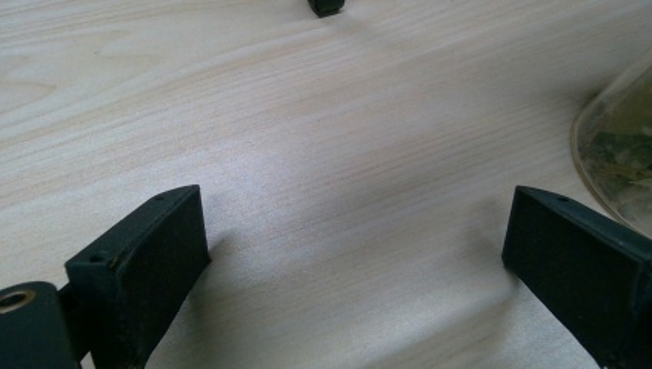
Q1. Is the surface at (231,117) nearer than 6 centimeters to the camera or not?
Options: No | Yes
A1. No

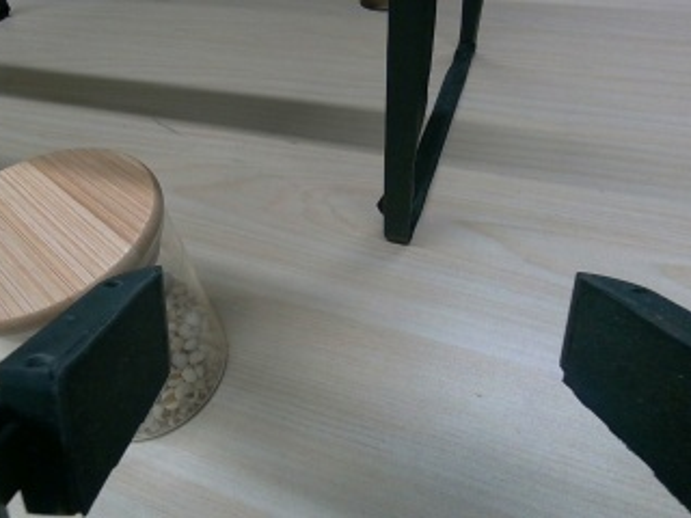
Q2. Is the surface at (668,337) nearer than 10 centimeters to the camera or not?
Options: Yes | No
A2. Yes

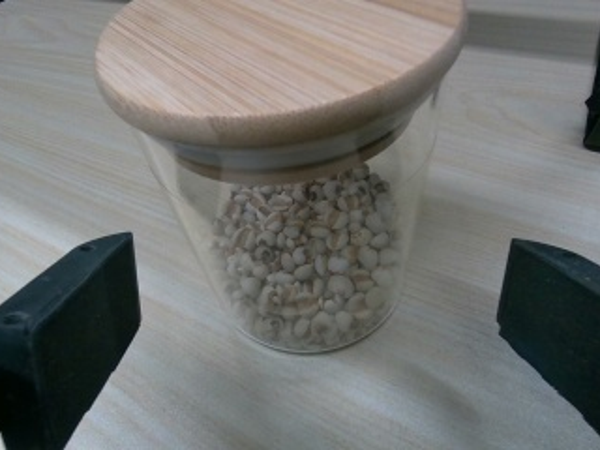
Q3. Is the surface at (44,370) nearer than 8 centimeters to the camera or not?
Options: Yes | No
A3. Yes

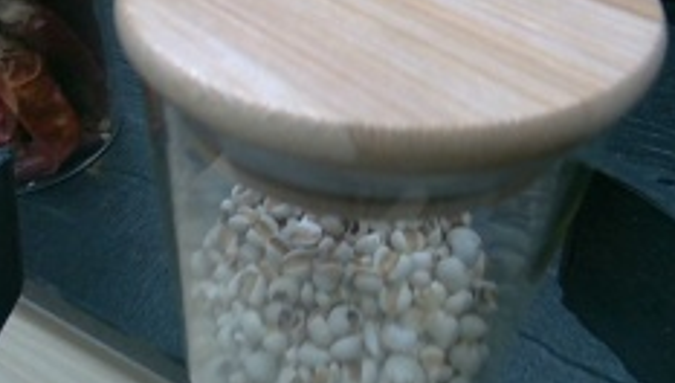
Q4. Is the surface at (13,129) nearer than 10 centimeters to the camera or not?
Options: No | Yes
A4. No

